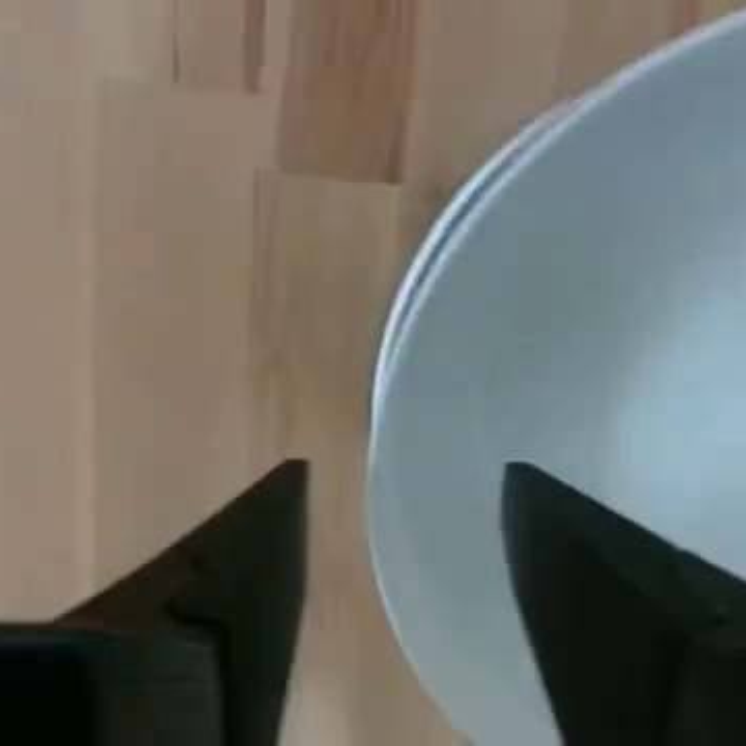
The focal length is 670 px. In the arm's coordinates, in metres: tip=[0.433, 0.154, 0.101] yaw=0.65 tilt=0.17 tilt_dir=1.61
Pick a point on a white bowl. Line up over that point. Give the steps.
White bowl: pixel (705, 328)
Where the gripper would land: (357, 369)
Error right in the picture ≈ 0.101 m
Error up in the picture ≈ 0.015 m
Picture right, in the arm's axes = (cos(yaw), sin(yaw)) = (cos(0.65), sin(0.65)) = (0.796, 0.605)
Picture up, in the arm's axes = (-sin(yaw), cos(yaw)) = (-0.605, 0.796)
Move = error right · picture right + error up · picture up = 0.101 · (0.796, 0.605) + 0.015 · (-0.605, 0.796) = (0.071, 0.073) m
New position = tip + move = (0.433, 0.154) + (0.071, 0.073) = (0.504, 0.227) m
Distance to move = √(0.071² + 0.073²) = 0.102 m
Lined up before the move (within 0.02 m)? 0.102 ≥ 0.02, so no
